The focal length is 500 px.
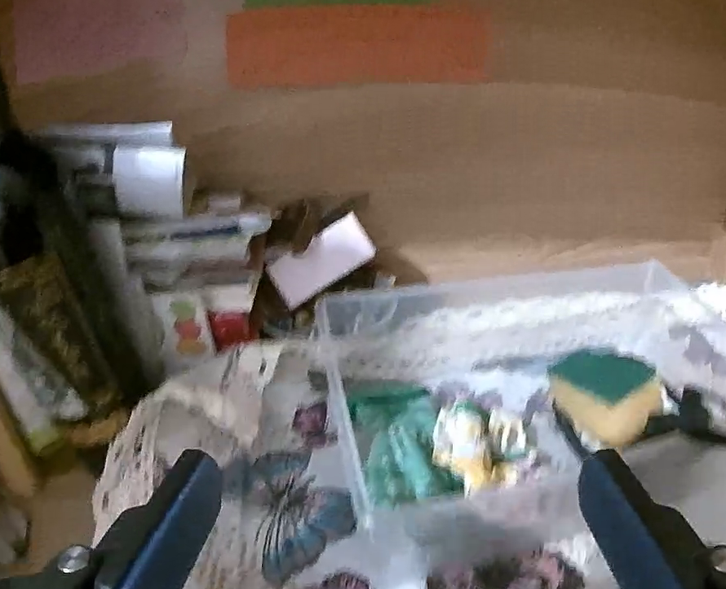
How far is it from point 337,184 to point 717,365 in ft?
1.05

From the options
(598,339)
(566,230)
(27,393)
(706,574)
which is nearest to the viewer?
(706,574)

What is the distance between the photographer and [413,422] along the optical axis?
26.4 cm

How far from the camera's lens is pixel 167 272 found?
281 millimetres

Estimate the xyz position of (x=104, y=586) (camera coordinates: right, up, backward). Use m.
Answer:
(-0.043, -0.046, -0.063)

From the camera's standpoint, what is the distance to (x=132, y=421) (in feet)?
0.80

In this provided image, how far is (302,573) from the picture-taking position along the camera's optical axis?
220 mm

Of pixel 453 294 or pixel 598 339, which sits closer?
pixel 453 294

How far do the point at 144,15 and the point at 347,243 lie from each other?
23.7 cm

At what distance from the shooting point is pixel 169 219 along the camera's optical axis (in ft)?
0.96

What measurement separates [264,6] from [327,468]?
12.73 inches

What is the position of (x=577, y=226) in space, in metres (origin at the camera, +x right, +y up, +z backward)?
(0.208, 0.069, -0.456)

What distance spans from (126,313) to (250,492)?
0.417ft

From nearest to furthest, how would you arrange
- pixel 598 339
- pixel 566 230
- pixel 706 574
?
pixel 706 574, pixel 598 339, pixel 566 230

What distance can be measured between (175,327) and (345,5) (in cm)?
26.2

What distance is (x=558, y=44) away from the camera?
36.9cm

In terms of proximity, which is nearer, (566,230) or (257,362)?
(257,362)

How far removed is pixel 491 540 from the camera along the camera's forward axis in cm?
20.8

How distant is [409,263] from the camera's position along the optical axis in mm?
446

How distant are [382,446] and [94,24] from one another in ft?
1.18

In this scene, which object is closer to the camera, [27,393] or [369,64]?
[27,393]

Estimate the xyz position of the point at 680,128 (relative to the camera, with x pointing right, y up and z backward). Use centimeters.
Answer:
(31.9, 17.6, -41.8)

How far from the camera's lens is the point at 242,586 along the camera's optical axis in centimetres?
21.2
